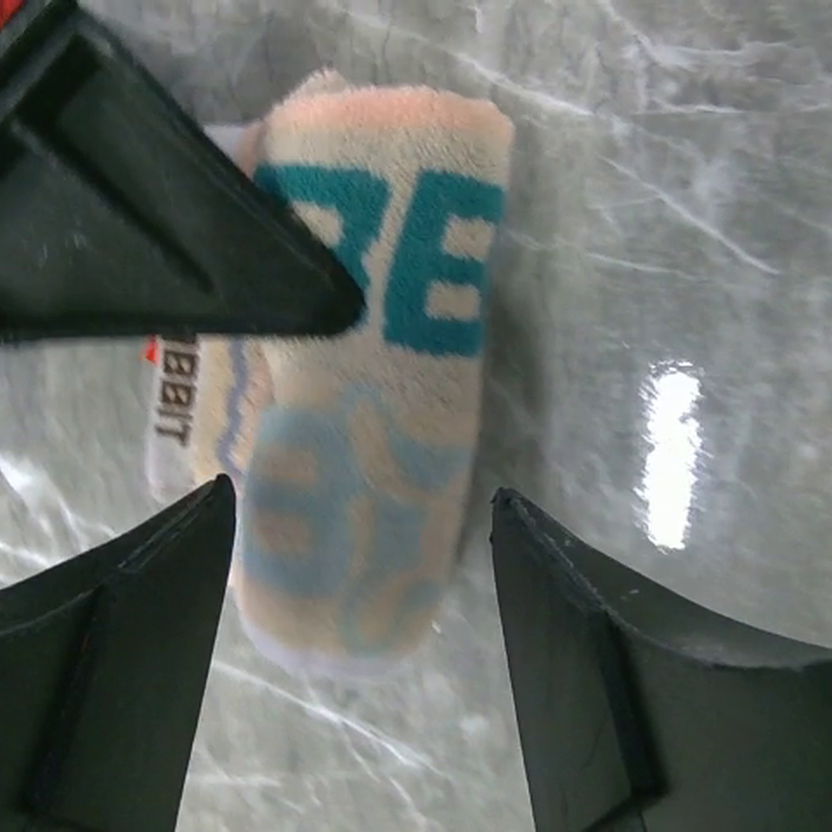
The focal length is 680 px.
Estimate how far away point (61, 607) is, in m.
0.079
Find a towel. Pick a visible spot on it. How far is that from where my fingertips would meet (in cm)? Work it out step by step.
Where the fingertips would meet: pixel (362, 501), depth ≈ 14.9 cm
Towel: pixel (344, 437), depth ≈ 15.7 cm
Forward = object depth - fingertip depth = 15.7 - 14.9 = 0.8 cm
Right of the fingertips ≈ -0.5 cm
Down from the fingertips ≈ -1.4 cm
Straight-line distance = sqrt(forward^2 + right^2 + down^2) = sqrt(0.8^2 + (-0.5)^2 + (-1.4)^2) = 1.7 cm
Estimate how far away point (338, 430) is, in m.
0.157
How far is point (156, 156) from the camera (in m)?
0.137
